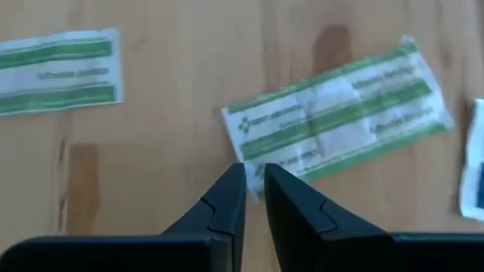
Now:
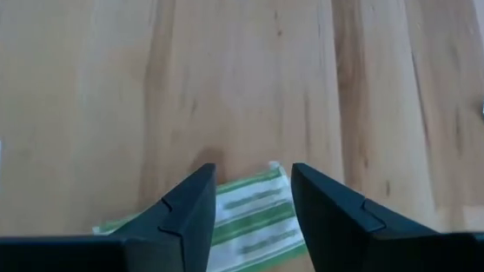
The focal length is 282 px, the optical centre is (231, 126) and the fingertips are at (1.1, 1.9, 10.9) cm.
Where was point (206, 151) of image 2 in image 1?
[329, 29]
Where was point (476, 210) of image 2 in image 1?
out of view
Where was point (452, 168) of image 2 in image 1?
out of view
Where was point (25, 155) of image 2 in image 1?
[142, 40]
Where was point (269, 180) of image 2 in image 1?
[401, 56]
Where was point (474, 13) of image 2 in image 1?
out of view
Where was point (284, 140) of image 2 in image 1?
[413, 15]
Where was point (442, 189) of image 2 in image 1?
out of view
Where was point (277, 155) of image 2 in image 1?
[407, 31]
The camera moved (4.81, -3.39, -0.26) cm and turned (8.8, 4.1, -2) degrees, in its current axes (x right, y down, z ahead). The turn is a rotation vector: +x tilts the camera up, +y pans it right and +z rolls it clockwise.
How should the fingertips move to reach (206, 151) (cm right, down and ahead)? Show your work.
Same point in image 1: (329, 29)
Lens distortion: small
Without the rotation = (329, 29) rotated by (-8.8, -4.1, 2) degrees = (306, 80)
Shift in x = 306 − 206 = 100 px
Pixels from centre = 306 − 231 = 75 px
Depth = (focal length × move right − pixels from centre × move ahead) ÷ shift = (282 × 4.81 − 75 × (-0.26)) ÷ 100 = (1356.42 − (-19.5)) ÷ 100 = 1375.92 ÷ 100 = 13.8 cm
Right of the camera = (x − centre x) × depth ÷ focal length = (206 − 231) × 13.8 ÷ 282 = -1.2 cm
Down from the camera = (y − centre y) × depth ÷ focal length = (151 − 126) × 13.8 ÷ 282 = 1.2 cm
From the fingertips = (right, down, depth) − fingertips = (-1.2, 1.2, 13.8) − (1.1, 1.9, 10.9) = (-2.3, -0.7, 2.9) cm
Would closing now pinch that exact spot? no
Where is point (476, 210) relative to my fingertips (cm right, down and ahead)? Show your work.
Same point in image 1: out of view, so can't triangulate
Depth by eye ≈ 13.7 cm
Right of the camera ≈ 12.1 cm
Down from the camera ≈ 4.2 cm
From the fingertips = (right, down, depth) − fingertips = (12.1, 4.2, 13.7) − (1.1, 1.9, 10.9) = (11.0, 2.3, 2.8) cm
Would closing now pinch that exact spot? no
